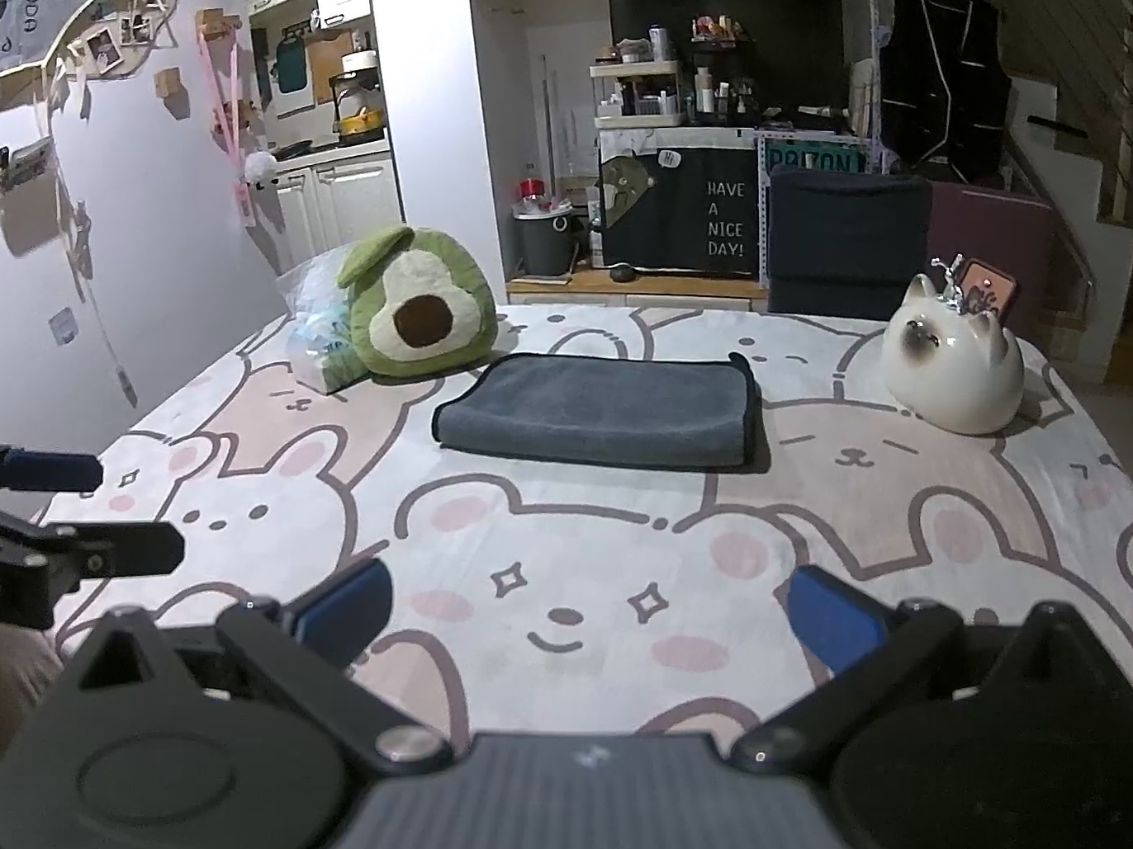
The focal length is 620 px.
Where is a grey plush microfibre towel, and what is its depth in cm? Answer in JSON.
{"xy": [590, 411], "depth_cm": 59.7}
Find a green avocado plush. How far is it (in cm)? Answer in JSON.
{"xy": [419, 299], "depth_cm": 68.7}
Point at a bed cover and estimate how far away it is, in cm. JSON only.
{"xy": [561, 596], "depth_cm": 41.6}
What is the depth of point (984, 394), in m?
0.497
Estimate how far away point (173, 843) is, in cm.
3.5
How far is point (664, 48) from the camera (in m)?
1.948
